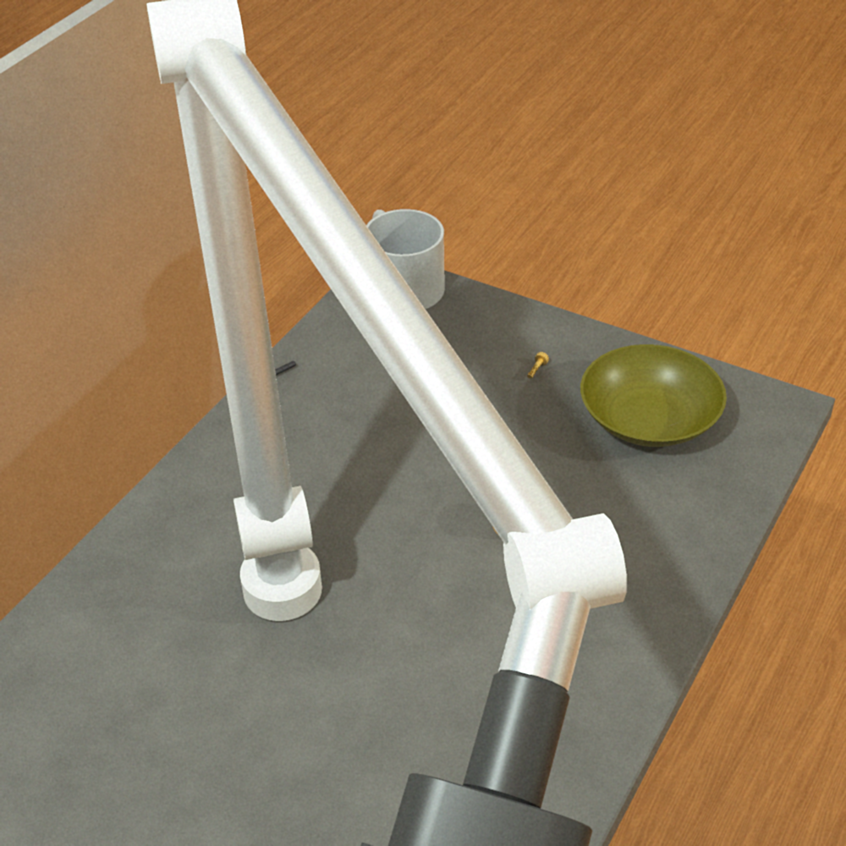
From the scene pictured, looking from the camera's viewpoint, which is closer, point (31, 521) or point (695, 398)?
point (695, 398)

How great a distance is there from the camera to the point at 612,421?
1.381 m

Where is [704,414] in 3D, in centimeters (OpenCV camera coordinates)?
(28.3, -0.9, 137.4)

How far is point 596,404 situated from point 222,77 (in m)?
0.615

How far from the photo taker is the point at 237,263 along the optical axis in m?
1.007

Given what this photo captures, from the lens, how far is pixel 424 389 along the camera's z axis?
825 mm

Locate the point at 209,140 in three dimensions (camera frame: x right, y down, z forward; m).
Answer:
(-0.149, -0.197, 0.950)

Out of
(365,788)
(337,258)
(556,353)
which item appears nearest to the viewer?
(337,258)

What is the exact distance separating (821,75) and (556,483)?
97.15 inches

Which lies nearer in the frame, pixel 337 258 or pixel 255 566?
pixel 337 258

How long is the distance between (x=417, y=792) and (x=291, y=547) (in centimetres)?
44.3

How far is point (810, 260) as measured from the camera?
2.879 m

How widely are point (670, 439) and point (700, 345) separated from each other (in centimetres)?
141.7

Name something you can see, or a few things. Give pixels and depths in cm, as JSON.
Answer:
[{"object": "bolt", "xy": [540, 361], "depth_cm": 144.4}, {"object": "mug", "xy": [412, 239], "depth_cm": 155.9}]

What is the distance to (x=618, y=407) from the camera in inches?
55.06

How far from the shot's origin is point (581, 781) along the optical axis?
108.8cm

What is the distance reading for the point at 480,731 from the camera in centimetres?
76.5

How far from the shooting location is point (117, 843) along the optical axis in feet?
3.467
